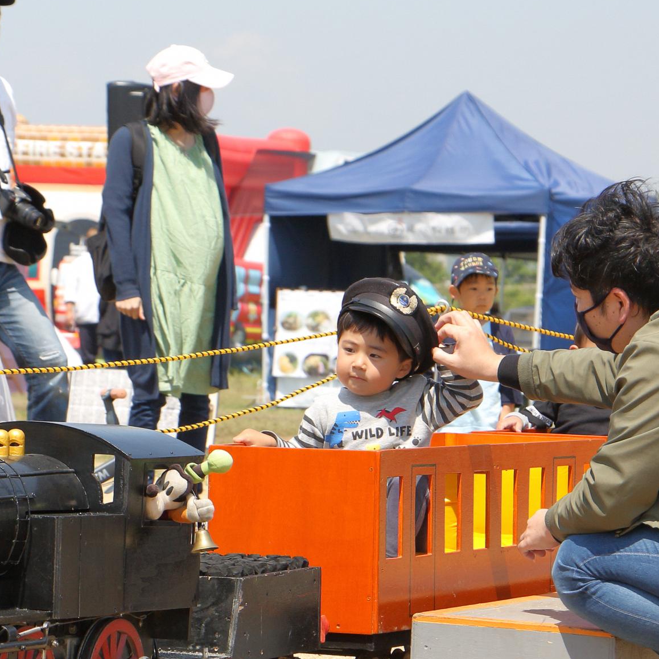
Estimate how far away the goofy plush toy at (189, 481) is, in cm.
810.2
